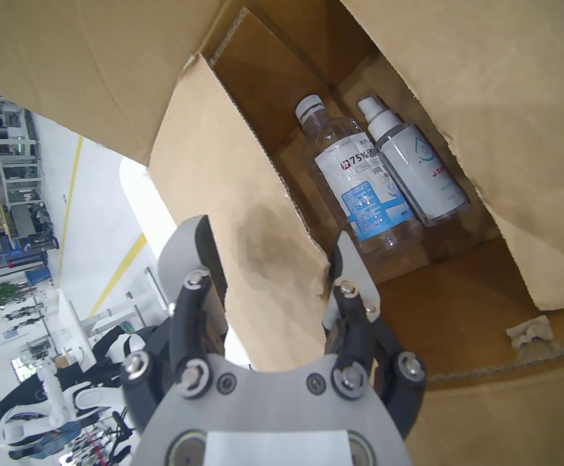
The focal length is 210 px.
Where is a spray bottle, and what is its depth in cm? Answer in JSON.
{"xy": [423, 172], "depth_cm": 17.8}
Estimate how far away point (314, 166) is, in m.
0.213
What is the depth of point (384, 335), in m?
0.077
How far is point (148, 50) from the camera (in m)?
0.123
